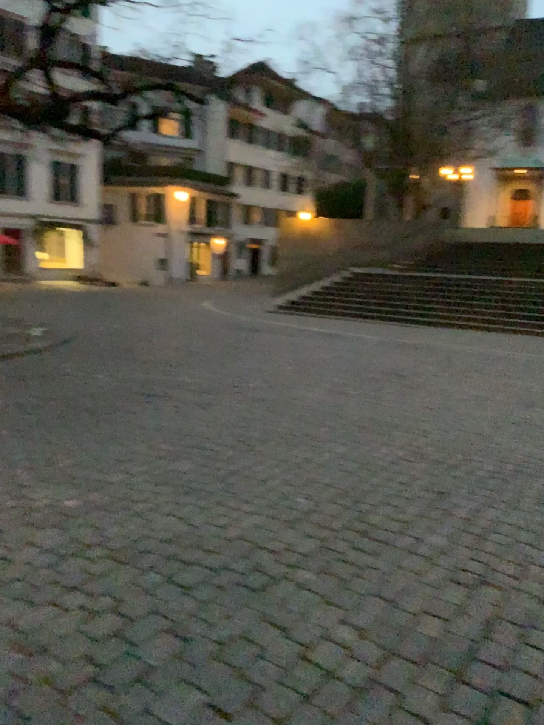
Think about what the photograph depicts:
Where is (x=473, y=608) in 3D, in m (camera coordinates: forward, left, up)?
(2.47, -0.83, -1.04)

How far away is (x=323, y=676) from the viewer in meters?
2.03

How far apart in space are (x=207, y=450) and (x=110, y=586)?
201cm

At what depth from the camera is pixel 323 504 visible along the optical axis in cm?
355

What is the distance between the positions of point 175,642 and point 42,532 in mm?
1169

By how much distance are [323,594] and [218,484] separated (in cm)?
141

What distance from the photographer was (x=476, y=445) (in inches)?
191

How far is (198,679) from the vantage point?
6.53ft

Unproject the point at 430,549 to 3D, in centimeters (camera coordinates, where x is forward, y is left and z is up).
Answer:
(299, -79, -96)

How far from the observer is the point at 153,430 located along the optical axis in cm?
493

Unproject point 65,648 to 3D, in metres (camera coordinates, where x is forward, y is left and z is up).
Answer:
(2.12, 0.72, -1.03)

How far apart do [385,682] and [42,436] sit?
3404 mm

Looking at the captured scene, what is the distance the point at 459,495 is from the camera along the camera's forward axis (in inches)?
148

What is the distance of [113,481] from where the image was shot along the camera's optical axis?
12.4ft

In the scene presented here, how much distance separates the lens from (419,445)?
4.80 metres

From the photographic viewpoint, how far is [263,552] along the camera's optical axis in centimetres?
290

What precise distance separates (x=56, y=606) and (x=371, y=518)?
5.62 feet
